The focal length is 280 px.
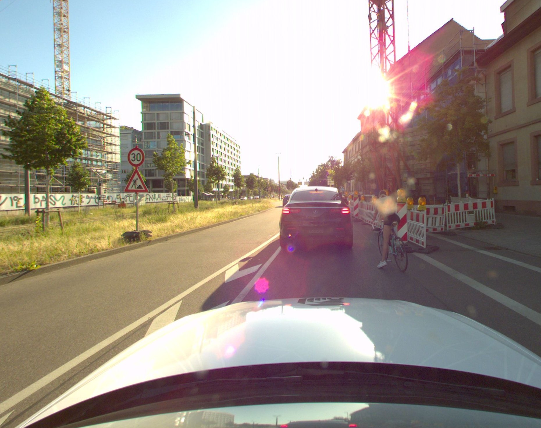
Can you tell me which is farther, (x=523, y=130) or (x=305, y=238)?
(x=523, y=130)

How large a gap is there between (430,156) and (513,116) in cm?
501

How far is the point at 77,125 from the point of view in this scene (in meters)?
12.5

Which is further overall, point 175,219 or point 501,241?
point 175,219

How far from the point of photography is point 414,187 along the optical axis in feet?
46.6

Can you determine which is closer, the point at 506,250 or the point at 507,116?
the point at 506,250

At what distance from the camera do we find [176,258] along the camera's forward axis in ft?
23.8

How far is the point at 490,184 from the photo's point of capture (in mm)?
13677

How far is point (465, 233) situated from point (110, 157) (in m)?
73.9

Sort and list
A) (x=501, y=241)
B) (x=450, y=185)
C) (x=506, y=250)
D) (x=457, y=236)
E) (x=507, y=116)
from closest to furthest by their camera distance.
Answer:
(x=506, y=250), (x=501, y=241), (x=457, y=236), (x=507, y=116), (x=450, y=185)

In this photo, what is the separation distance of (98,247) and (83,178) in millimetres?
31882

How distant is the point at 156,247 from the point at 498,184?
52.3 feet

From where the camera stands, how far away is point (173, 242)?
986cm

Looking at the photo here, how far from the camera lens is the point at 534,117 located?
34.2ft

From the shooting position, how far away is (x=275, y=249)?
791cm

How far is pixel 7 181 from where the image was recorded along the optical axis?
49.8m

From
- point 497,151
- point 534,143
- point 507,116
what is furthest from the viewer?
point 497,151

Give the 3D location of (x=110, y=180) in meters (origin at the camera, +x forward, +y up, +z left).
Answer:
(69.16, 7.74, 34.41)

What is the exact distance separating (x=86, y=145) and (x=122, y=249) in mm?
6790

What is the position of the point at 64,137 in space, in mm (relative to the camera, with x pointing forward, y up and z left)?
(12095, 2956, 7694)

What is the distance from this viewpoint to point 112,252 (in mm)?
8042

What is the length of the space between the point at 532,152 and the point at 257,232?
41.4ft

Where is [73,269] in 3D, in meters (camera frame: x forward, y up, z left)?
(6.75, -1.09, 3.97)
